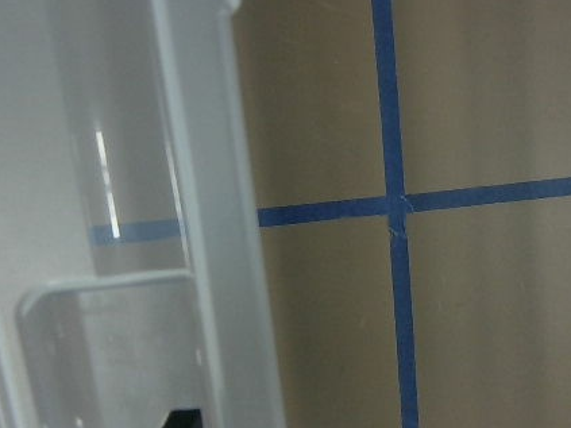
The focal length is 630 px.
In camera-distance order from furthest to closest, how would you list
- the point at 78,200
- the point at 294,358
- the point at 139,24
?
the point at 294,358, the point at 78,200, the point at 139,24

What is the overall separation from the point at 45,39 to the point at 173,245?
0.116 m

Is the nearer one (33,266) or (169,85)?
(169,85)

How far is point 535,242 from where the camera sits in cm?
33.2

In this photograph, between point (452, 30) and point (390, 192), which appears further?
point (390, 192)

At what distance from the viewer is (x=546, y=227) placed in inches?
12.99

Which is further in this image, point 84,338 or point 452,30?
point 84,338

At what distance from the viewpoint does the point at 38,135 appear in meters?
0.317

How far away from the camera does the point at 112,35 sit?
0.306m

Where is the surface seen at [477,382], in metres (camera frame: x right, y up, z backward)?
(0.109, -0.096, -0.352)

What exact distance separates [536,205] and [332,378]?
0.146 meters

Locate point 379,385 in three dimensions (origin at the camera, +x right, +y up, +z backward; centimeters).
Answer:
(5.3, -9.6, -35.2)

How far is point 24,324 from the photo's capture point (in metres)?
0.341

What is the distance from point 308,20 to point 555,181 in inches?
6.09

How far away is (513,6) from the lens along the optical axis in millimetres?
302

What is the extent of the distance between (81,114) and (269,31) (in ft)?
0.327

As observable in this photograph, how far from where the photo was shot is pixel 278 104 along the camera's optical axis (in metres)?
0.314

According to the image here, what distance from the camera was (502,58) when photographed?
0.308 m

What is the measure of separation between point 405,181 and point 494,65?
0.074m

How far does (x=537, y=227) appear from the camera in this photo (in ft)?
1.082

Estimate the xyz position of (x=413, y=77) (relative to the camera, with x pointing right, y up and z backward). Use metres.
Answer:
(0.065, 0.069, -0.311)

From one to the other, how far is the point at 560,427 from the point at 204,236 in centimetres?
23.4

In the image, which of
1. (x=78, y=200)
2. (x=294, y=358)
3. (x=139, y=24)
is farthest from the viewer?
(x=294, y=358)
